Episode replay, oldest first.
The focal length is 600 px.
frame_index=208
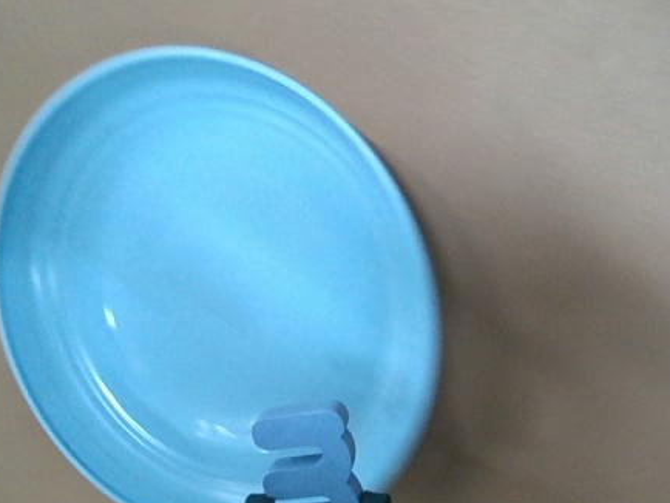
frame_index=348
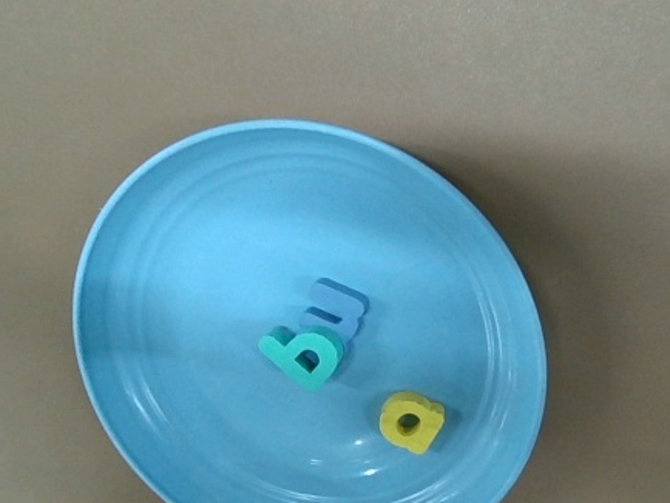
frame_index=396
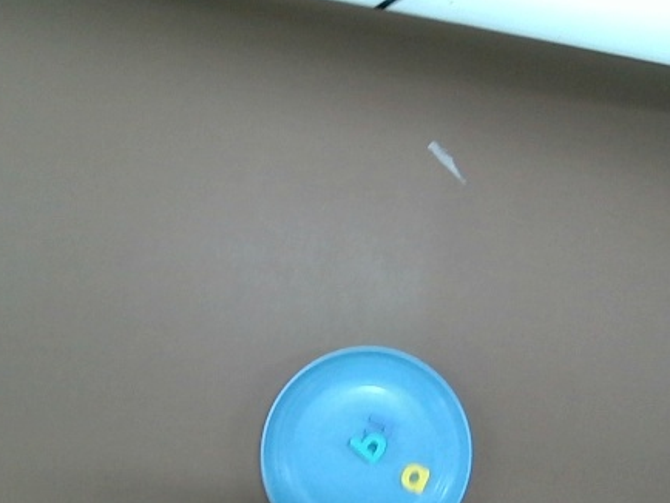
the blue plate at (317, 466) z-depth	558 mm
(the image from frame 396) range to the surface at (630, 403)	586 mm
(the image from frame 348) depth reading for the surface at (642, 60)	205 mm
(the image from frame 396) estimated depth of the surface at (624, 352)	596 mm
